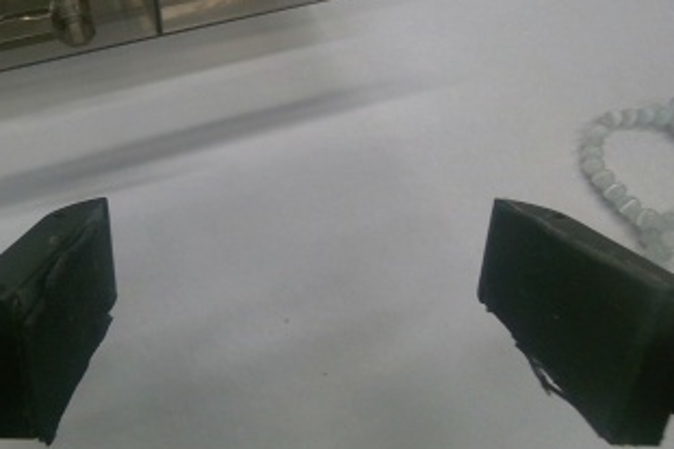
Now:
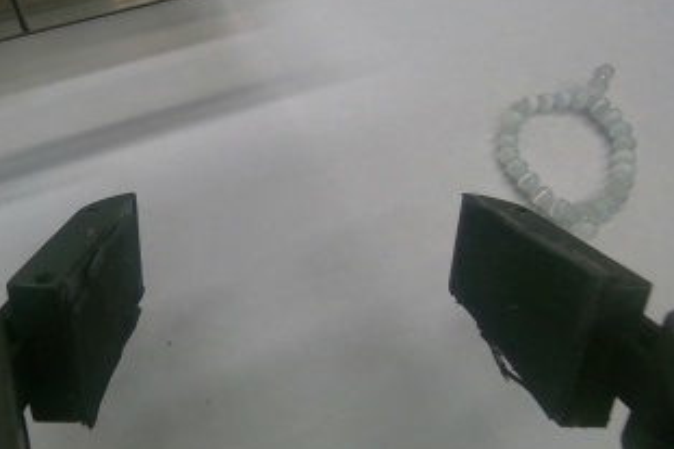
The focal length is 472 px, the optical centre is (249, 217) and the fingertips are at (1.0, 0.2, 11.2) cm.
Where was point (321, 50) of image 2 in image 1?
[412, 60]
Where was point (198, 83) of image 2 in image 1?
[297, 86]
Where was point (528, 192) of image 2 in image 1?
[614, 201]
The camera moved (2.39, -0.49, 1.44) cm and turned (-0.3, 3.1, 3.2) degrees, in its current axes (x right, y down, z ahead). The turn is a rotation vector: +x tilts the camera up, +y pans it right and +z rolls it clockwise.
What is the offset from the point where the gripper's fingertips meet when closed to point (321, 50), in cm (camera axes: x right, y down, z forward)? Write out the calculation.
In image 1: (412, 60)
Lens distortion: small
With the camera's turn undone = (412, 60) rotated by (0.3, -3.1, -3.2) degrees = (375, 52)
Disparity in x = 375 - 321 = 54 px
Pixels from centre = 375 - 249 = 126 px
Depth = (focal length × move right - pixels from centre × move ahead) / disparity = (472 × 2.39 - 126 × 1.44) / 54 = (1128.08 - 181.44) / 54 = 946.64 / 54 = 17.5 cm
Right of the camera = (x - centre x) × depth / focal length = (321 - 249) × 17.5 / 472 = 2.7 cm
Down from the camera = (y - centre y) × depth / focal length = (50 - 217) × 17.5 / 472 = -6.2 cm
Offset = (right, down, depth) - fingertips = (2.7, -6.2, 17.5) - (1.0, 0.2, 11.2) = (1.7, -6.4, 6.3) cm
Would closing now pinch that exact spot? no
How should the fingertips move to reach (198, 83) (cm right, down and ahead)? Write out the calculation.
In image 1: (297, 86)
Lens distortion: small
With the camera's turn undone = (297, 86) rotated by (0.3, -3.1, -3.2) degrees = (264, 82)
Disparity in x = 264 - 198 = 66 px
Pixels from centre = 264 - 249 = 15 px
Depth = (focal length × move right - pixels from centre × move ahead) / disparity = (472 × 2.39 - 15 × 1.44) / 66 = (1128.08 - 21.6) / 66 = 1106.48 / 66 = 16.8 cm
Right of the camera = (x - centre x) × depth / focal length = (198 - 249) × 16.8 / 472 = -1.8 cm
Down from the camera = (y - centre y) × depth / focal length = (83 - 217) × 16.8 / 472 = -4.8 cm
Offset = (right, down, depth) - fingertips = (-1.8, -4.8, 16.8) - (1.0, 0.2, 11.2) = (-2.8, -5.0, 5.6) cm
Would closing now pinch that exact spot? no
